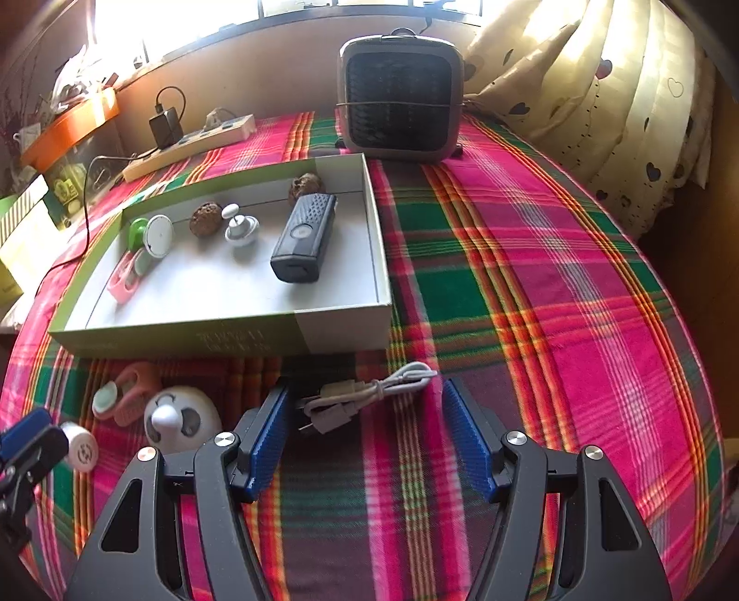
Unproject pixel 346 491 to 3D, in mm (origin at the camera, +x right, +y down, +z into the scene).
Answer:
(-9, 74, 100)

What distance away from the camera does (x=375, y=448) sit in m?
0.111

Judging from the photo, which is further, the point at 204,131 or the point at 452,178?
the point at 204,131

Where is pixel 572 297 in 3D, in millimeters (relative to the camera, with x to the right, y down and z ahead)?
(137, -9, 155)

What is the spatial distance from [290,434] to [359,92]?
27.0 centimetres

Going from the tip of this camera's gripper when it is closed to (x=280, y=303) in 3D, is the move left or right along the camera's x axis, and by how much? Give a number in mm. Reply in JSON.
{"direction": "left", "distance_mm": 50}

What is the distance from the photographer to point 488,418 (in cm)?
8.4

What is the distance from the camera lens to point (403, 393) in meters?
0.125

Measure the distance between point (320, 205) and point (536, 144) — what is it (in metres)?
0.493

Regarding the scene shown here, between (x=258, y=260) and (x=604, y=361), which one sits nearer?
(x=604, y=361)

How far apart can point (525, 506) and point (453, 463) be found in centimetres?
6.1

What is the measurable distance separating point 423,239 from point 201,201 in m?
0.189

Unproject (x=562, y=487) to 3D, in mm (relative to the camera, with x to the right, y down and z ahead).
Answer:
(59, 53, 58)

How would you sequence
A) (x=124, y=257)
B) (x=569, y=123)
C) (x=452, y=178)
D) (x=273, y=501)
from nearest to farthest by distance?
1. (x=273, y=501)
2. (x=124, y=257)
3. (x=452, y=178)
4. (x=569, y=123)

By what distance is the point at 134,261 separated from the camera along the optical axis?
0.165 metres

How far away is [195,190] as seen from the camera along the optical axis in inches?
7.69

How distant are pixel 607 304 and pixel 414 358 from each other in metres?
0.153

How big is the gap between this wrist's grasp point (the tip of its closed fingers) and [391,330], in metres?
0.033

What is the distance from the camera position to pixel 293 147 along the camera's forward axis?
305 mm

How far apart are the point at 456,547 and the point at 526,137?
59.1 cm

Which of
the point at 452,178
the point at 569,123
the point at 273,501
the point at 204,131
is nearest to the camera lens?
the point at 273,501

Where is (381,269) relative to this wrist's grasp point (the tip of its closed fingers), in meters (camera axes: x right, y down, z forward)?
(0.005, -0.055, 0.002)

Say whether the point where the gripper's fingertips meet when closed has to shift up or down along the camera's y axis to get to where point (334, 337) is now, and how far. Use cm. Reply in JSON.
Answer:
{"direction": "up", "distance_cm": 2.5}

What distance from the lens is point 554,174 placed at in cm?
27.1

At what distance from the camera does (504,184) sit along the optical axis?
0.239m

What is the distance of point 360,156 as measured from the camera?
0.638 feet
